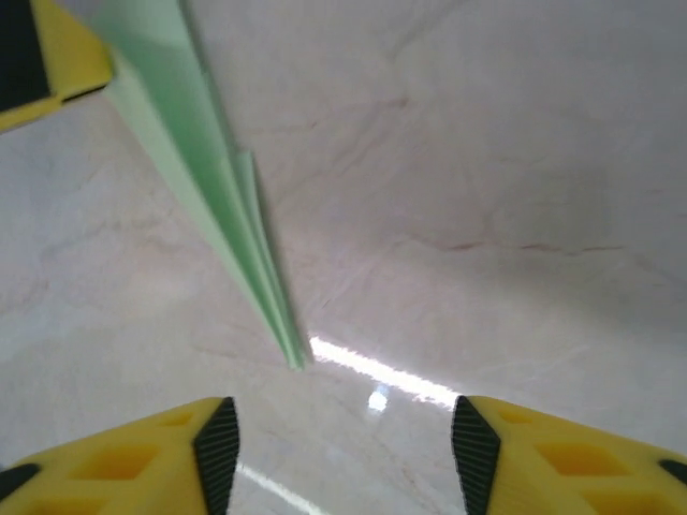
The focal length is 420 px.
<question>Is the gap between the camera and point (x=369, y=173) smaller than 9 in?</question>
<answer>yes</answer>
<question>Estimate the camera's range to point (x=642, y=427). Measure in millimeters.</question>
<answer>127 mm</answer>
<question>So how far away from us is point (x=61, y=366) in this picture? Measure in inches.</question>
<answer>10.1 in</answer>
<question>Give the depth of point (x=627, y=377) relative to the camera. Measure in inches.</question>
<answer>5.0 in</answer>
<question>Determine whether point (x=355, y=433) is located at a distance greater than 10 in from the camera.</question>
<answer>no</answer>
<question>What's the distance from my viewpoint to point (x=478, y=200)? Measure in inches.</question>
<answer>5.5 in</answer>
